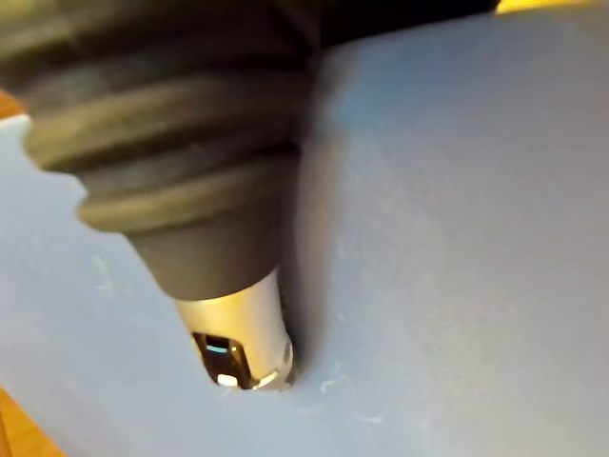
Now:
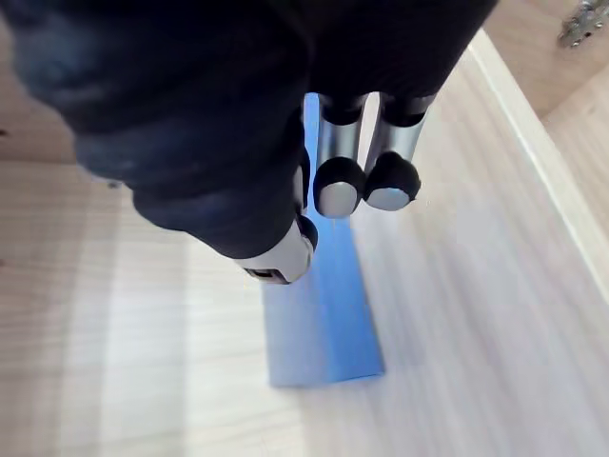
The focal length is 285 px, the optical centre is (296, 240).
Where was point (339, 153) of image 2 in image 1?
moved
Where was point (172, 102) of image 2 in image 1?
on the gripper
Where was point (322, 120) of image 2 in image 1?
moved
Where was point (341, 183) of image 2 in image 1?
moved
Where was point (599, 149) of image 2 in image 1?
out of view
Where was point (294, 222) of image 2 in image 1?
moved
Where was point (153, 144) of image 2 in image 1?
on the gripper
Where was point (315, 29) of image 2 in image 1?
on the gripper
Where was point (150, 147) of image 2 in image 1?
on the gripper
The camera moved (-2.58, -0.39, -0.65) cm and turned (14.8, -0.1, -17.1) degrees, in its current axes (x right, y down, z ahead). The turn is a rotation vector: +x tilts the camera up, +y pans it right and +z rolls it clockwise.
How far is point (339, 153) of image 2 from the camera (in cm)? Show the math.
Match in image 1: it moved, so can't triangulate
Estimated depth ≈ 10.9 cm
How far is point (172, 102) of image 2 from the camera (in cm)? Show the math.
Match in image 1: it moves with the camera, so can't triangulate
Estimated depth ≈ 4.8 cm
